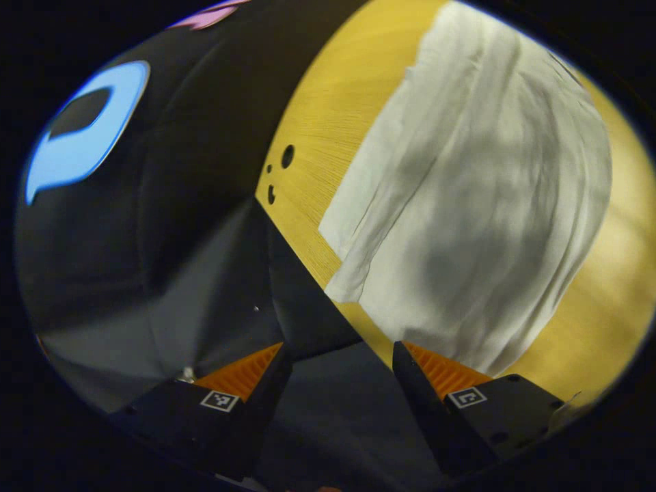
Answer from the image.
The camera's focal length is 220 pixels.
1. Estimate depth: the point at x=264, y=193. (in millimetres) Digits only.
475
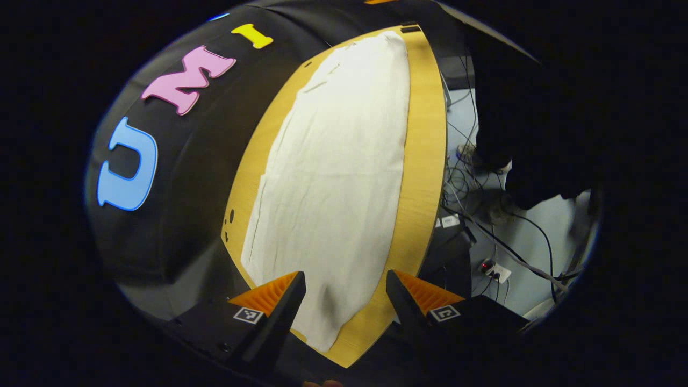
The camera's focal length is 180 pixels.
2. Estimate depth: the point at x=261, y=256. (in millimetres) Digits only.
301
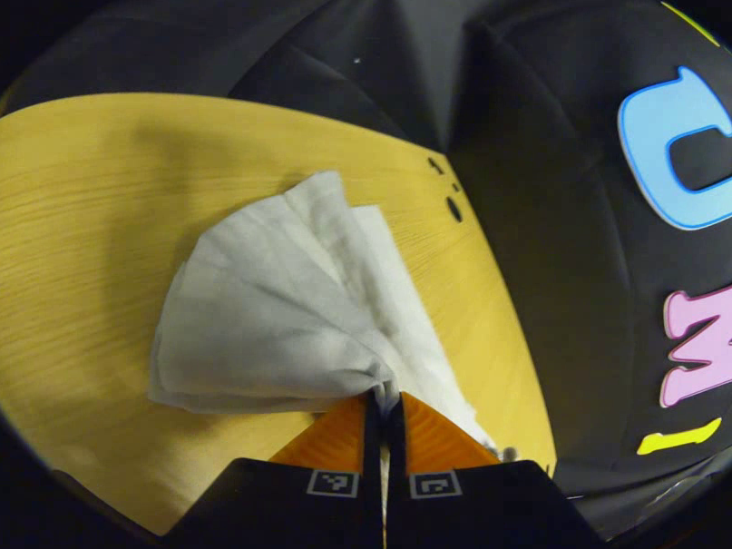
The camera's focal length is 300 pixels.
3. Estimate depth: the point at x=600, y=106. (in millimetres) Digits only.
282
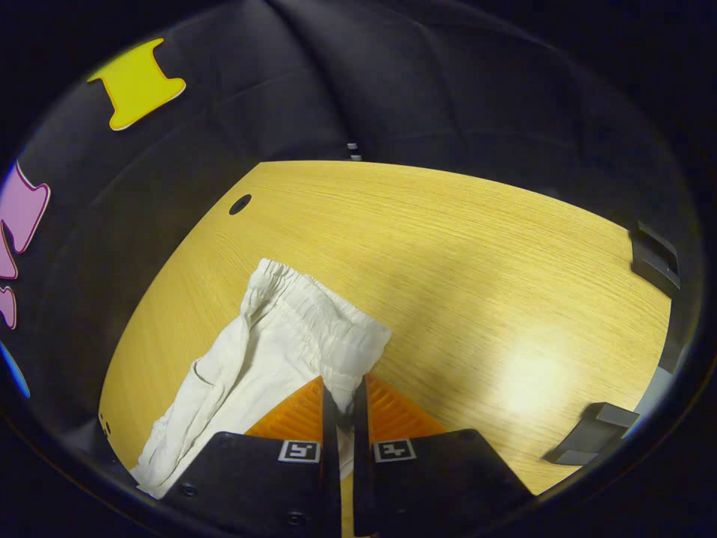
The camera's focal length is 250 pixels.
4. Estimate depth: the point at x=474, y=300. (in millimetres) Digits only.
149
